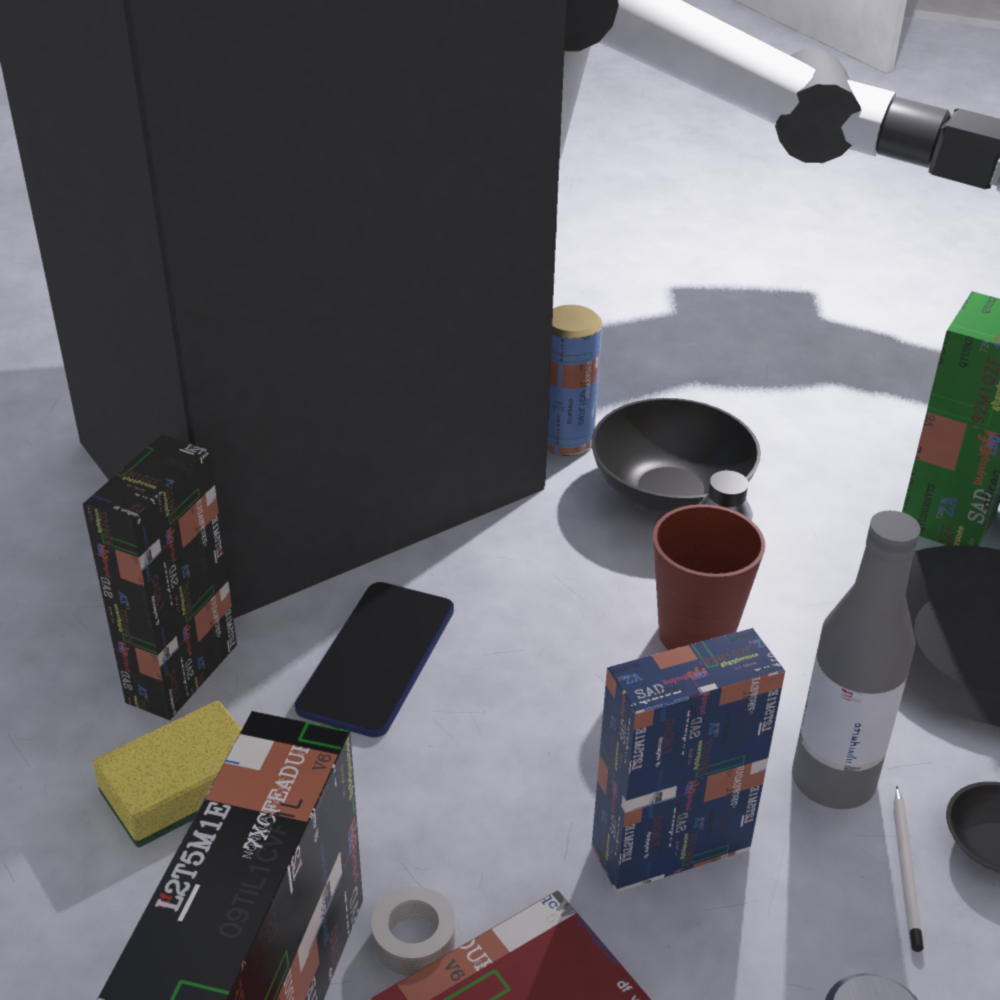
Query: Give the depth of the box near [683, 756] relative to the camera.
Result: The box near [683, 756] appears at a camera distance of 86.5 centimetres.
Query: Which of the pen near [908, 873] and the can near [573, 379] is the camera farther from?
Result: When the pen near [908, 873] and the can near [573, 379] are compared by camera distance, the farther is the can.
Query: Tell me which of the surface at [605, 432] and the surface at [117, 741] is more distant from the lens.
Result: From the camera's viewpoint, the farther of the surface at [605, 432] and the surface at [117, 741] is the surface at [605, 432].
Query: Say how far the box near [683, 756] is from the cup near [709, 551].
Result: The distance of the box near [683, 756] from the cup near [709, 551] is about 27.6 centimetres.
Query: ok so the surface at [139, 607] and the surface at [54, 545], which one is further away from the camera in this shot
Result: Looking at the surface at [139, 607] and the surface at [54, 545], the one further back is the surface at [54, 545].
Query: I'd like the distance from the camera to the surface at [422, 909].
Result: In camera coordinates, the surface at [422, 909] has a depth of 90.5 centimetres.
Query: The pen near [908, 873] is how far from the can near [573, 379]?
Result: The can near [573, 379] and the pen near [908, 873] are 51.3 centimetres apart.
